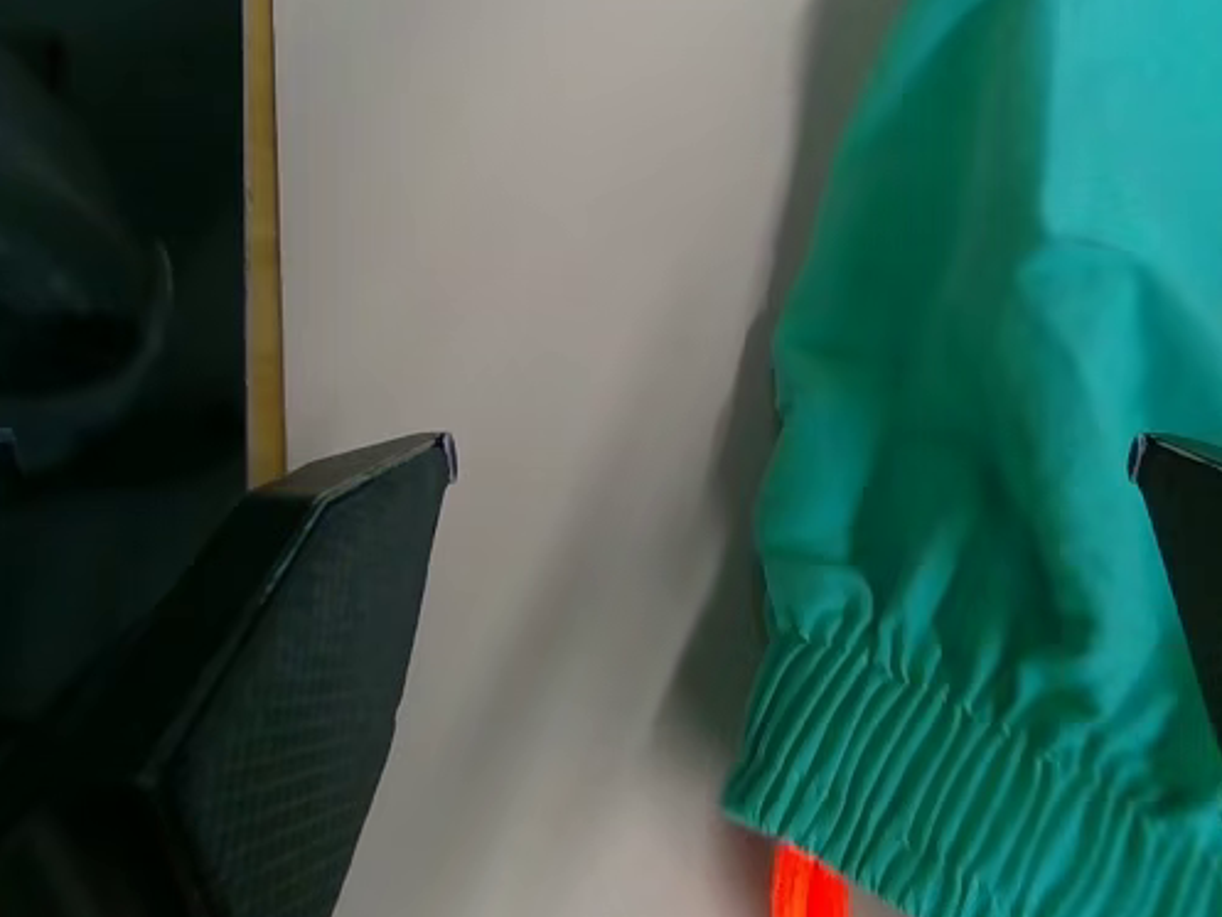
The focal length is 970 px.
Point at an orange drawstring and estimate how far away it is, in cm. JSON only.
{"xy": [805, 905], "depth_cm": 12.2}
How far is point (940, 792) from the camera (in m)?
0.12
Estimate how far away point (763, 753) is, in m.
0.12
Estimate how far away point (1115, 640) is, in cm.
11.8
